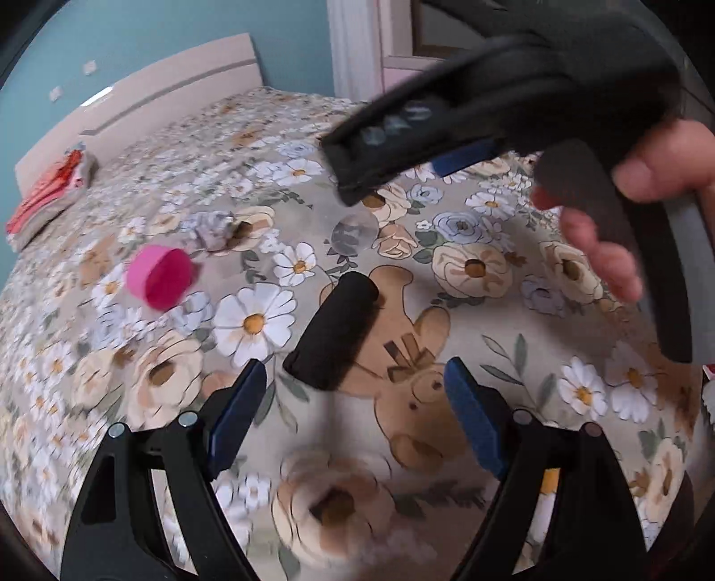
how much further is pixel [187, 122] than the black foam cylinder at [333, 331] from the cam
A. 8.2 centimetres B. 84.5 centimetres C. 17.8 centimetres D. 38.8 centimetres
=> B
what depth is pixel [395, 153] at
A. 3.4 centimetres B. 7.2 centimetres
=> B
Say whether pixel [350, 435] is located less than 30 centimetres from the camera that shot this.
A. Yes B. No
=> A
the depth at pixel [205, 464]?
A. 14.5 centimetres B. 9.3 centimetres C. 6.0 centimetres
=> C
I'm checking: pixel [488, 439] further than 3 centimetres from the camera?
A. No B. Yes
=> B
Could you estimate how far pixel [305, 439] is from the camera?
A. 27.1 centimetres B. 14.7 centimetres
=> B
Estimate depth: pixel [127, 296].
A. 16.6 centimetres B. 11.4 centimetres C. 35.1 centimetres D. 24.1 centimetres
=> D
